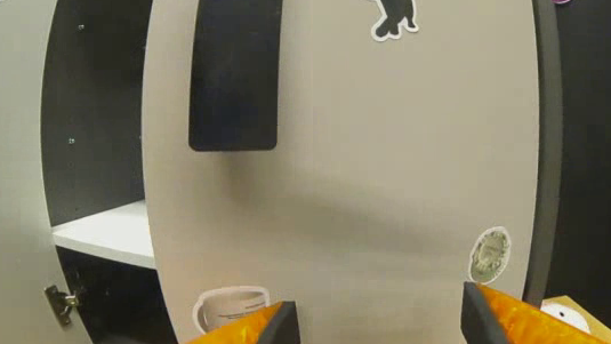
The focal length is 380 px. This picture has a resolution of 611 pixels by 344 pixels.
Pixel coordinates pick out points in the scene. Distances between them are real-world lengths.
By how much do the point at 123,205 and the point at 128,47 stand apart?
11.18 inches

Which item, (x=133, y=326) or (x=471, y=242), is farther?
(x=133, y=326)

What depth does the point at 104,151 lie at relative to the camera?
1.597 feet

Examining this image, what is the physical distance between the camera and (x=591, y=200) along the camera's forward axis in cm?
67.2

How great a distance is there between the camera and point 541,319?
0.10 metres

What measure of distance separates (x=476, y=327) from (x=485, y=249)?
0.14 meters

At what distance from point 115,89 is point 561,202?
0.93 meters

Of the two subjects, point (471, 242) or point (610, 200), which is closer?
point (471, 242)

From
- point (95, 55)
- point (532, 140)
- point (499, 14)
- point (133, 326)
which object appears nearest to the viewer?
point (499, 14)

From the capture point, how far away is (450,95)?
20.3cm

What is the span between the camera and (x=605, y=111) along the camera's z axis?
637mm

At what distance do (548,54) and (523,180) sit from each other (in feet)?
0.38

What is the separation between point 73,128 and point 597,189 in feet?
3.43

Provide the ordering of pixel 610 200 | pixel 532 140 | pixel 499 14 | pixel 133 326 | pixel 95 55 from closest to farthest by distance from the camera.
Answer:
pixel 499 14 → pixel 532 140 → pixel 95 55 → pixel 133 326 → pixel 610 200

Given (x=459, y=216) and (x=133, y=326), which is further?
(x=133, y=326)

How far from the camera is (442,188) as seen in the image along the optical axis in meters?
0.21

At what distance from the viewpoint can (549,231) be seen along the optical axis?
0.25 metres

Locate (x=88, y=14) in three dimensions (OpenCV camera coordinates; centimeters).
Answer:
(-31.6, -23.2, 39.5)

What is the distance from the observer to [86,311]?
41.2 centimetres

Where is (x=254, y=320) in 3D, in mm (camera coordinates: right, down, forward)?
(-23, 68, 135)

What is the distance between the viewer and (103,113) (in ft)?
1.56

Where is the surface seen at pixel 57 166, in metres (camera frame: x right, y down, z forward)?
(-0.319, 0.001, 0.384)

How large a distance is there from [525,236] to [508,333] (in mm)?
191
